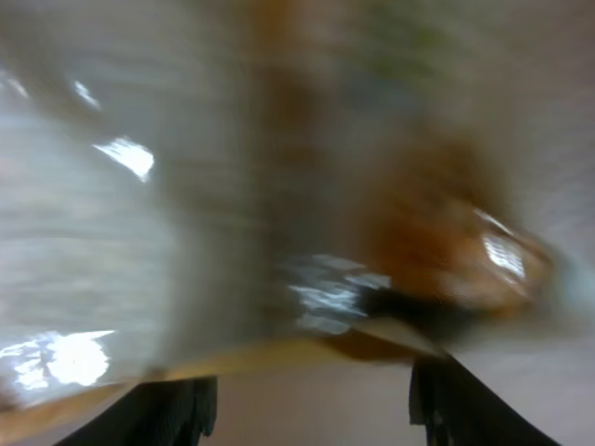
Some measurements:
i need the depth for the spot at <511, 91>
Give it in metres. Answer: Approximately 0.059m.
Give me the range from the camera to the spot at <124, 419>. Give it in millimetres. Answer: 63mm, roughly.
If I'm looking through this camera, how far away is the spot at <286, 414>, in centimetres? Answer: 11.2cm.
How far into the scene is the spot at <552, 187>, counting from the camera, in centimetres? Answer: Approximately 6.9cm.
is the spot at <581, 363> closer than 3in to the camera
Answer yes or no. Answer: No
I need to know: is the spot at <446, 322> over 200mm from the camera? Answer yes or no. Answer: No
